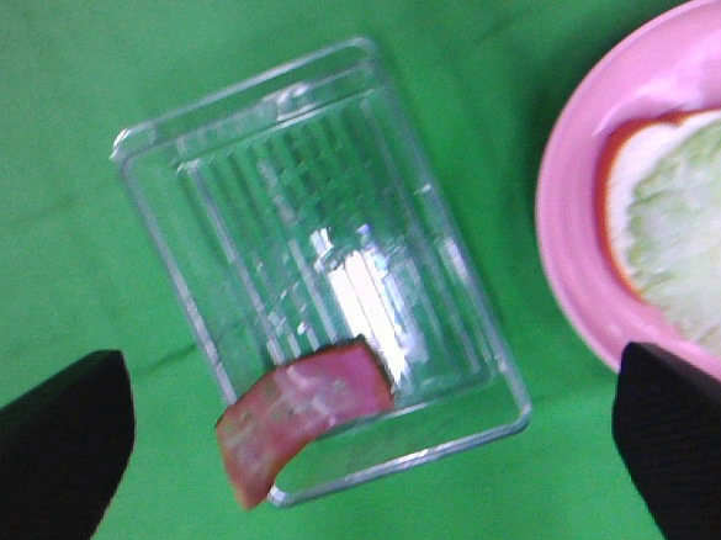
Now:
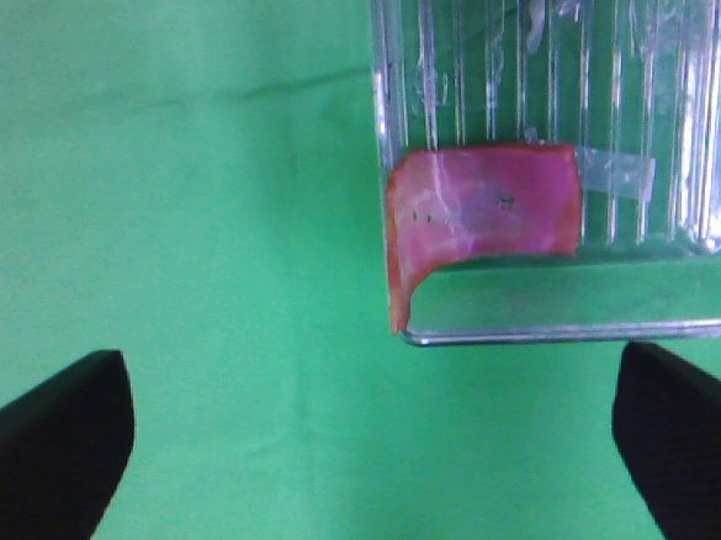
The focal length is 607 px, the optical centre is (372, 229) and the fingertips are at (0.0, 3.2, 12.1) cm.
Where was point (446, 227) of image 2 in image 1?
[307, 413]
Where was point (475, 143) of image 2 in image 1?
[306, 355]
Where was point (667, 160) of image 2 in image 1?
[431, 331]
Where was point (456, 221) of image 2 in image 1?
[313, 406]
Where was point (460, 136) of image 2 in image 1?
[295, 352]
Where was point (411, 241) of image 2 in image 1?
[273, 435]
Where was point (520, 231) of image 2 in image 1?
[356, 401]
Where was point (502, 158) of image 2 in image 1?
[323, 361]
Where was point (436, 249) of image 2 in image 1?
[302, 431]
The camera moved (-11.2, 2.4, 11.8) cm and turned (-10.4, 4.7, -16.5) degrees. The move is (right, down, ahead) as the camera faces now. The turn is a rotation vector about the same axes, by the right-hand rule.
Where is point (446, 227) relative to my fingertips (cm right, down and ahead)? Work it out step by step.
Same point in image 1: (307, 413)
Lens distortion: small
With the camera's turn undone = (307, 413) rotated by (10.4, -4.7, 16.5) degrees = (226, 269)
Disparity in x = 226 - 446 = -220 px
Pixels from centre = 226 - 372 = -146 px
Depth = (focal length × move right - pixels from centre × move ahead) / disparity = (607 × (-11.2) - (-146) × 11.8) / (-220) = (-6798.4 - (-1722.8)) / (-220) = -5075.6 / (-220) = 23.1 cm
Right of the camera = (x - centre x) × depth / focal length = (446 - 372) × 23.1 / 607 = 2.8 cm
Down from the camera = (y - centre y) × depth / focal length = (227 - 229) × 23.1 / 607 = -0.1 cm
From the fingertips = (right, down, depth) - fingertips = (2.8, -0.1, 23.1) - (0.0, 3.2, 12.1) = (2.8, -3.3, 11.0) cm
Would closing now pinch that exact spot? no
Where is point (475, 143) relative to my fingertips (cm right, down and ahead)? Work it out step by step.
Same point in image 1: (306, 355)
Lens distortion: small
With the camera's turn undone = (306, 355) rotated by (10.4, -4.7, 16.5) degrees = (240, 215)
Disparity in x = 240 - 475 = -235 px
Pixels from centre = 240 - 372 = -132 px
Depth = (focal length × move right - pixels from centre × move ahead) / disparity = (607 × (-11.2) - (-132) × 11.8) / (-235) = (-6798.4 - (-1557.6)) / (-235) = -5240.8 / (-235) = 22.3 cm
Right of the camera = (x - centre x) × depth / focal length = (475 - 372) × 22.3 / 607 = 3.8 cm
Down from the camera = (y - centre y) × depth / focal length = (143 - 229) × 22.3 / 607 = -3.2 cm
From the fingertips = (right, down, depth) - fingertips = (3.8, -3.2, 22.3) - (0.0, 3.2, 12.1) = (3.8, -6.4, 10.2) cm
Would closing now pinch that exact spot? no
